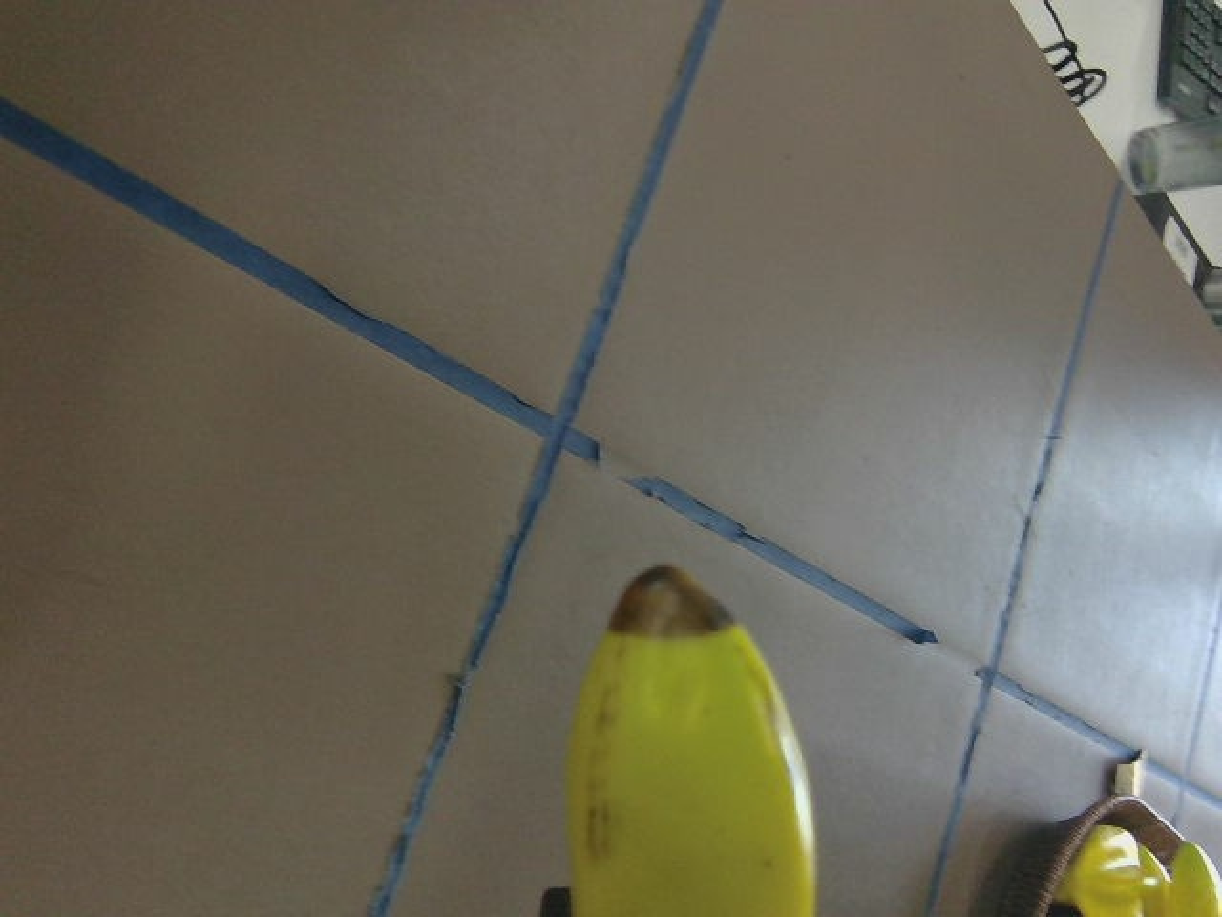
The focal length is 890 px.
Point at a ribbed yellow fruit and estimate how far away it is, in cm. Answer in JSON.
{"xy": [690, 793], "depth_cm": 12.4}
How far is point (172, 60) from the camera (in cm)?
27.8
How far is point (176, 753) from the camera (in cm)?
29.3
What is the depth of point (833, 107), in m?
0.47
